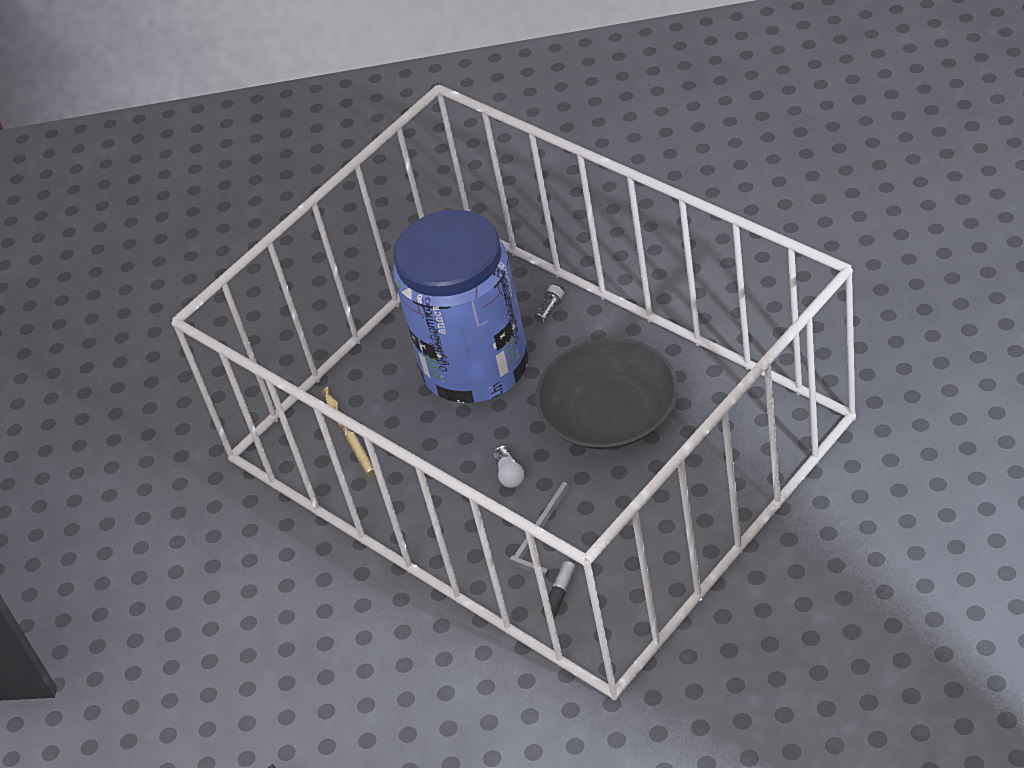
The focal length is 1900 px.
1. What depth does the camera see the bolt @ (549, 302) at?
1.52 metres.
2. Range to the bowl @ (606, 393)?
1.45 metres.
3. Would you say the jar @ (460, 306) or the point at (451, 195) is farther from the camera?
The point at (451, 195).
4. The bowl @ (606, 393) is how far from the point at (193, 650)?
0.36 metres.
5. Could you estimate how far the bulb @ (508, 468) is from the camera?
1.40 metres.
